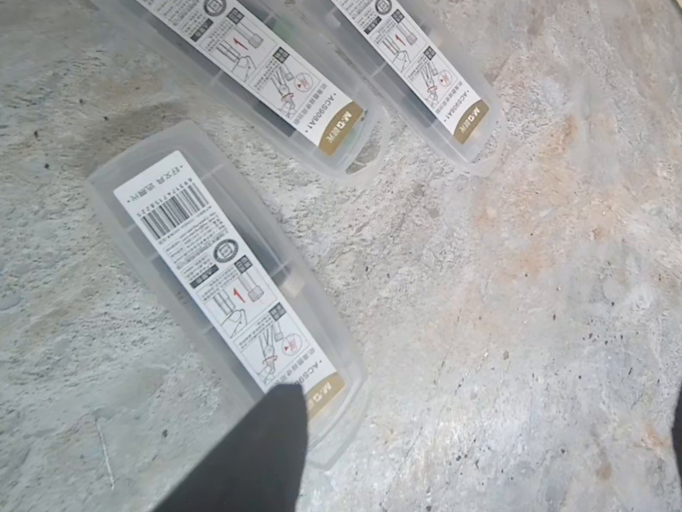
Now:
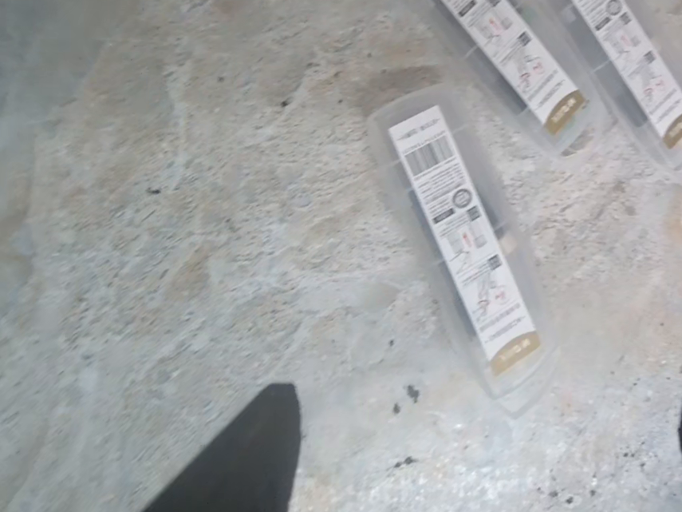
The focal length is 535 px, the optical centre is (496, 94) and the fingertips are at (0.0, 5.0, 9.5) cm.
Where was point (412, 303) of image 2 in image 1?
[186, 380]
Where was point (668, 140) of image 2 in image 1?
[459, 136]
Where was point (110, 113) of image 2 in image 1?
out of view
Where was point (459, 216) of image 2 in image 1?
[224, 271]
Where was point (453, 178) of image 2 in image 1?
[210, 230]
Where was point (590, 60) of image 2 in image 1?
[365, 65]
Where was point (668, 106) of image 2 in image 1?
[455, 101]
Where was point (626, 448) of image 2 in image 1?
[458, 451]
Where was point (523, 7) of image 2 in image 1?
[276, 19]
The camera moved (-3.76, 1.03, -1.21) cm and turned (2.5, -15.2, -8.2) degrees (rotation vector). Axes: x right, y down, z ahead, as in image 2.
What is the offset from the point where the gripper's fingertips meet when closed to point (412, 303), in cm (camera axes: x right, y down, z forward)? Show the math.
In image 1: (186, 380)
Lens distortion: small
With the camera's turn undone = (186, 380) rotated by (-2.5, 15.2, 8.2) degrees = (315, 342)
Disparity in x = 315 - 412 = -97 px
Pixels from centre = 315 - 496 = -181 px
Depth = (focal length · move right - pixels from centre · move ahead) / disparity = (535 · (-3.76) - (-181) · (-1.21)) / (-97) = (-2011.6 - 219.01) / (-97) = -2230.61 / (-97) = 23.0 cm
Right of the camera ≈ -3.6 cm
Down from the camera ≈ 8.3 cm
Offset = (right, down, depth) - fingertips = (-3.6, 8.3, 23.0) - (0.0, 5.0, 9.5) = (-3.6, 3.3, 13.5) cm
Between the fingers? no
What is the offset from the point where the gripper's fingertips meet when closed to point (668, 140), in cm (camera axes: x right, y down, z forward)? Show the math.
In image 1: (459, 136)
Lens distortion: small
With the camera's turn undone = (459, 136) rotated by (-2.5, 15.2, 8.2) degrees = (595, 165)
Disparity in x = 595 - 668 = -73 px
Pixels from centre = 595 - 496 = 99 px
Depth = (focal length · move right - pixels from centre · move ahead) / disparity = (535 · (-3.76) - 99 · (-1.21)) / (-73) = (-2011.6 - (-119.79)) / (-73) = -1891.81 / (-73) = 25.9 cm
Right of the camera = (x - centre x) · depth / focal length = (668 - 496) · 25.9 / 535 = 8.3 cm
Down from the camera = (y - centre y) · depth / focal length = (140 - 94) · 25.9 / 535 = 2.2 cm
Offset = (right, down, depth) - fingertips = (8.3, 2.2, 25.9) - (0.0, 5.0, 9.5) = (8.3, -2.8, 16.4) cm
Between the fingers? no
